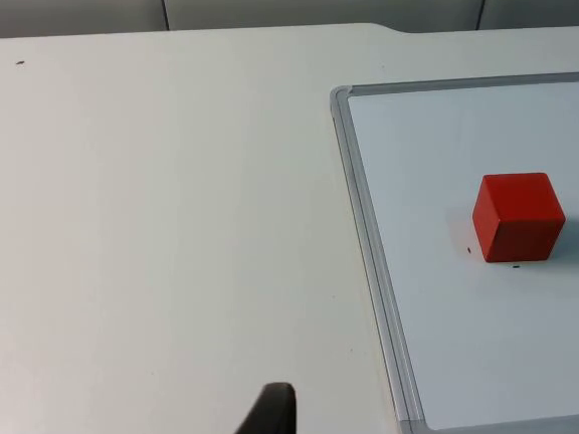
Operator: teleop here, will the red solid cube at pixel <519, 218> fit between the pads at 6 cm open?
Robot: no
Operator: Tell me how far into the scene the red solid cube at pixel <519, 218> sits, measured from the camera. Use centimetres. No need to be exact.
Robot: 45
